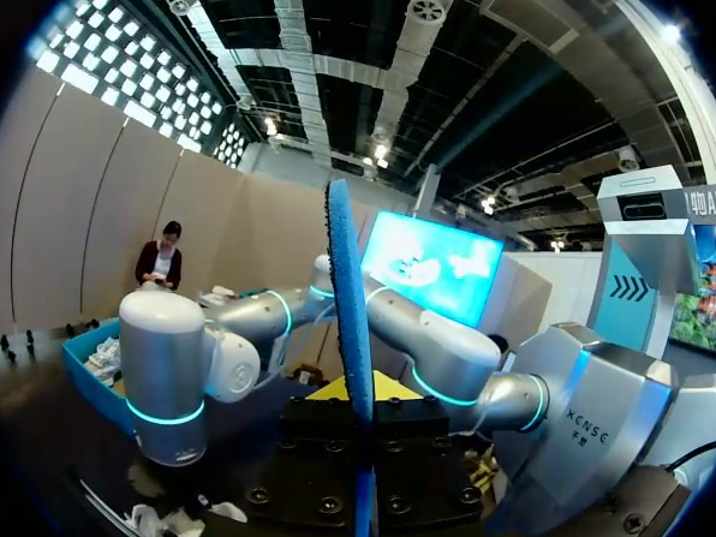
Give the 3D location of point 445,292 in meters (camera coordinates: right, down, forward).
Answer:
(0.632, 0.173, 1.766)

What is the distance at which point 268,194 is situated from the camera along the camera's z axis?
8.170 feet

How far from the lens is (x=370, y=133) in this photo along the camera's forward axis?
5.862 metres

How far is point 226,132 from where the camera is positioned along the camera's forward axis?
5.686m

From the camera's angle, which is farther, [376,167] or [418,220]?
[376,167]

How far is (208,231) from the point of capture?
7.843ft

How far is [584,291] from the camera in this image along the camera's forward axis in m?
1.911

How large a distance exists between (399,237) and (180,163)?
2.213m

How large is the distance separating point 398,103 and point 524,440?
5.089 metres

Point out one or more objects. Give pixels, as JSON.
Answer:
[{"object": "insole", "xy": [351, 328]}]

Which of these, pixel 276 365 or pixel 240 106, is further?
pixel 240 106

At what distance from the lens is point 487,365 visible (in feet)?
1.007

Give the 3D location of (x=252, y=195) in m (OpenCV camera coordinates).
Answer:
(-1.139, -0.795, 2.506)

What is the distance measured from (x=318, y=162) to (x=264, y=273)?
5844mm

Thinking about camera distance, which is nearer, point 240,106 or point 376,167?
point 240,106

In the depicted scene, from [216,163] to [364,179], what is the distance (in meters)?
5.635

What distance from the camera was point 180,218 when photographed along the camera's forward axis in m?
2.068

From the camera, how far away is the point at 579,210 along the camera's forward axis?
13.737 feet
